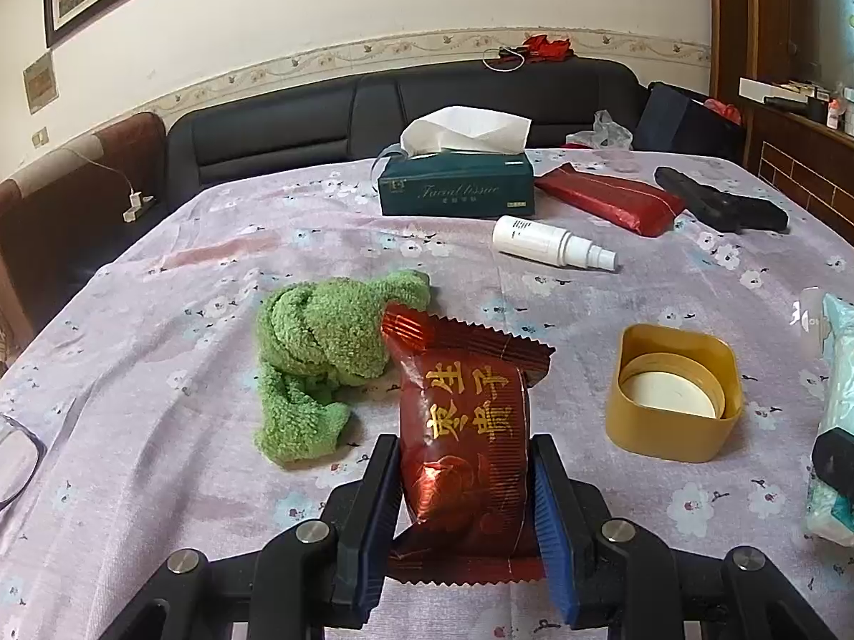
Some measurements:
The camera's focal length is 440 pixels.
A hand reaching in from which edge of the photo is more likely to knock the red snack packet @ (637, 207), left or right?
right
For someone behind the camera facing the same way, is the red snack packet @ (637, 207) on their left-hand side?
no
